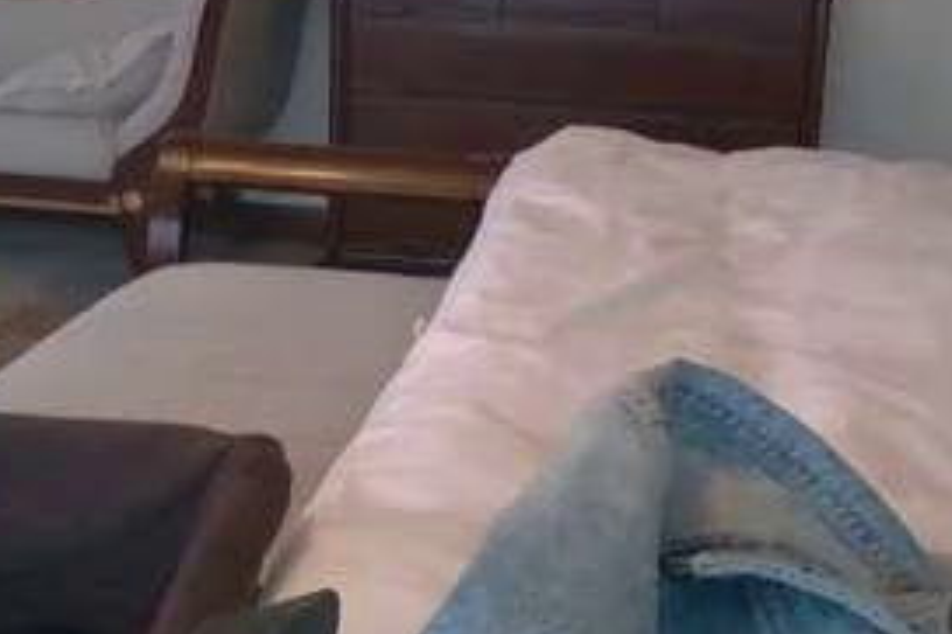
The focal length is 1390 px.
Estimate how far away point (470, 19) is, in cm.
319.3
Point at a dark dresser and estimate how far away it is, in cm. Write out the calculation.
Pixel: (481, 29)
Edges: (334, 35), (827, 35)
Size in the image = 827 - 334 = 493 px
Actual size ~ 113.9 cm
Depth = focal length * actual size / size in the image = 1390 * 113.9 / 493 = 321.1 cm
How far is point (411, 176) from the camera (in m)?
1.787
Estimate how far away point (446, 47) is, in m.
3.209
